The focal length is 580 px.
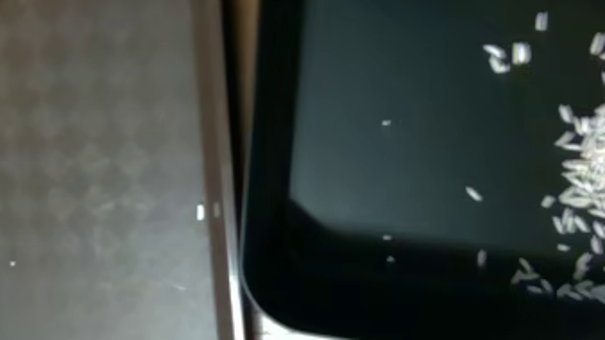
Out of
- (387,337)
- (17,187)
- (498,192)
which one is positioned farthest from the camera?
(17,187)

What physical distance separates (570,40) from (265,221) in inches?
4.83

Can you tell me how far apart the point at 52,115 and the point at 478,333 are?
0.608ft

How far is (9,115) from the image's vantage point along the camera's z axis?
23.5 cm

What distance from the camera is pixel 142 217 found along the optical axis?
9.40 inches

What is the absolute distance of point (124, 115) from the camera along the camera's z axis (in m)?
0.230

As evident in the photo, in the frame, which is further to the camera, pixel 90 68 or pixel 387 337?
pixel 90 68

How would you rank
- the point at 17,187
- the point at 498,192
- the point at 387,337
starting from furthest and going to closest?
the point at 17,187 → the point at 498,192 → the point at 387,337

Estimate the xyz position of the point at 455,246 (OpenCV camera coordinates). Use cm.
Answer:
(5.9, 3.0, 22.8)

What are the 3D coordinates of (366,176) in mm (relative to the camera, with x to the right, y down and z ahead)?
(24, 3, 225)

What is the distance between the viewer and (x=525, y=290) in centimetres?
22.8

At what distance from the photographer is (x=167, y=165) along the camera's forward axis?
0.233 m

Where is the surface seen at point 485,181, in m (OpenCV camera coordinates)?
(0.068, 0.005, 0.221)

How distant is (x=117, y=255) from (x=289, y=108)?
98 mm

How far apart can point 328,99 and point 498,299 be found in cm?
10.2

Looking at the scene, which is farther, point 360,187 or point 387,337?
point 360,187

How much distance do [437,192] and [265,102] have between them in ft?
0.242

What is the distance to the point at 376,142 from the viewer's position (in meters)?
0.222

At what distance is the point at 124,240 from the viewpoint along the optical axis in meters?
0.242

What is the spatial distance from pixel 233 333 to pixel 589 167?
0.502 feet

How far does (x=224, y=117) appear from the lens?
22.2cm

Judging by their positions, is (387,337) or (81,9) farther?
(81,9)

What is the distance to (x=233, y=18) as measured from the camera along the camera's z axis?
0.714ft
